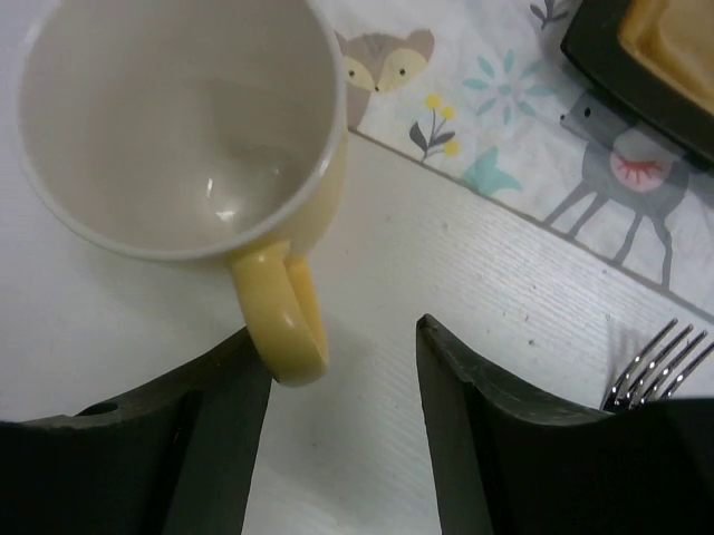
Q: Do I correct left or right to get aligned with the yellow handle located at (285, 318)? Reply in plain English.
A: The answer is left.
